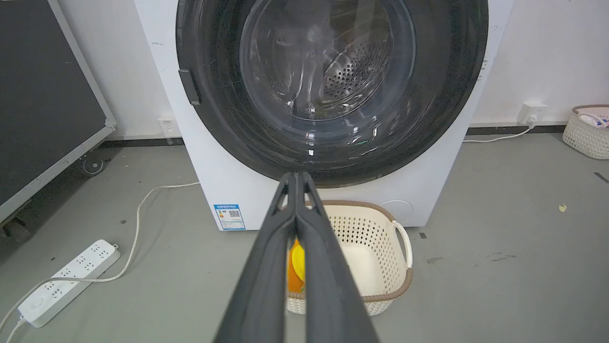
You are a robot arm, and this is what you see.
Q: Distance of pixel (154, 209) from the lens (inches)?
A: The camera is 32.6 inches from pixel (154, 209).
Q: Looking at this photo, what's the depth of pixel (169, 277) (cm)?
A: Close to 61.8 centimeters.
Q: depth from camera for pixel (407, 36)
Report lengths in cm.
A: 39.1 centimeters from the camera.
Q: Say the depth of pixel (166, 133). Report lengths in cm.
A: Pixel (166, 133) sits about 111.4 centimeters away.
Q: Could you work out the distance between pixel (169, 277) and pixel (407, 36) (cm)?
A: Estimated: 78.8 centimeters.
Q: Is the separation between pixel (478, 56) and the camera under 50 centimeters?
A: Yes.
